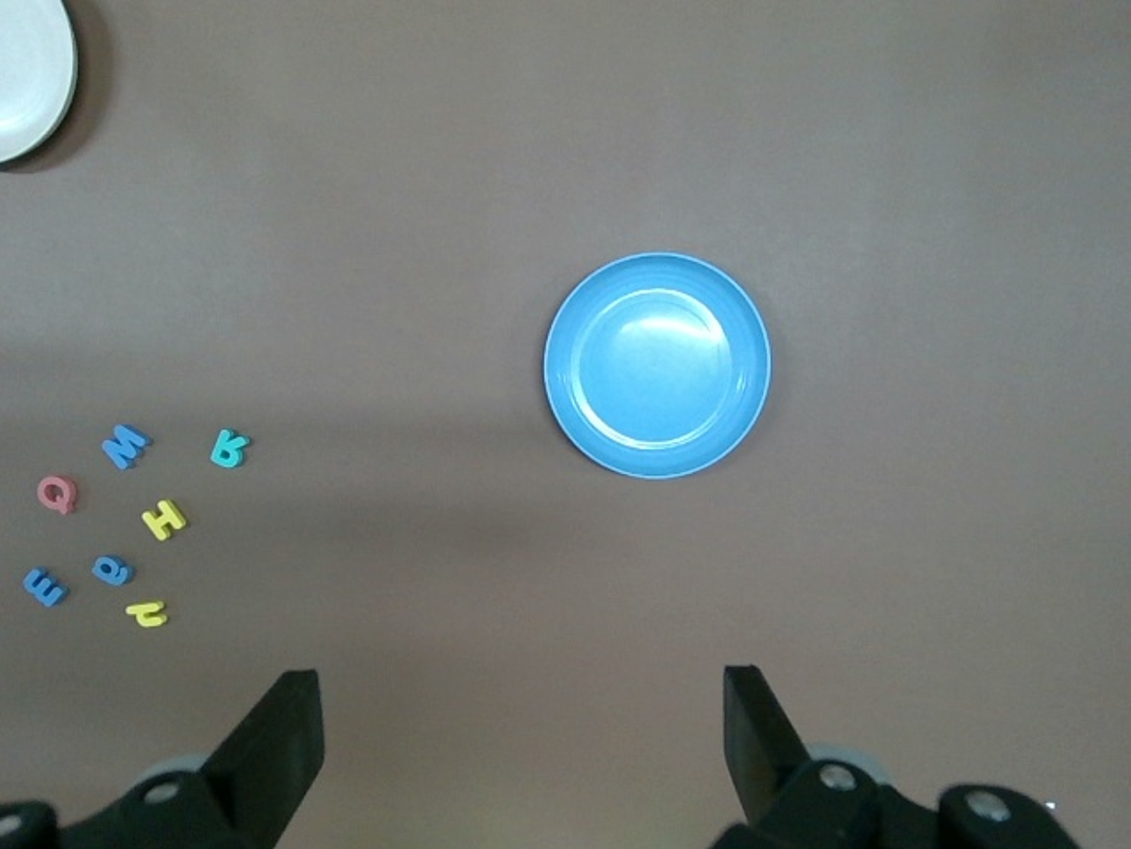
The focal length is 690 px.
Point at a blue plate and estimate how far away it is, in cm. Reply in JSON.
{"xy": [658, 345], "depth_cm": 61.3}
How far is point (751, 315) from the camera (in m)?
0.589
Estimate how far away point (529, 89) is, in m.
0.594
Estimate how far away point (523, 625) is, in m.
0.660
